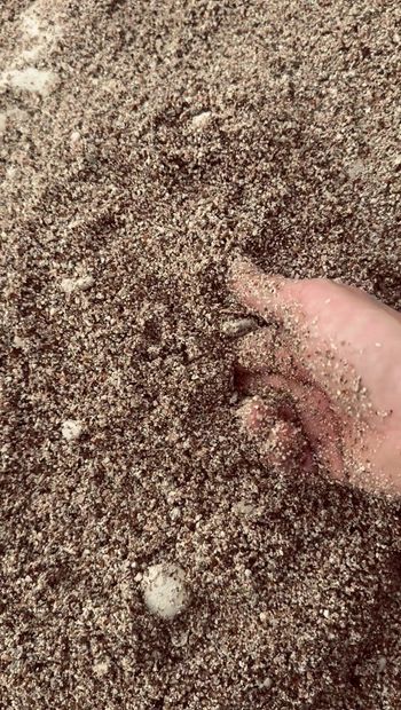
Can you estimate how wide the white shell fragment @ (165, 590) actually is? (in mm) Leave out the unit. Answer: 18
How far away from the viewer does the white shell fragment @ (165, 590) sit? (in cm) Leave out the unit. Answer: 46.7
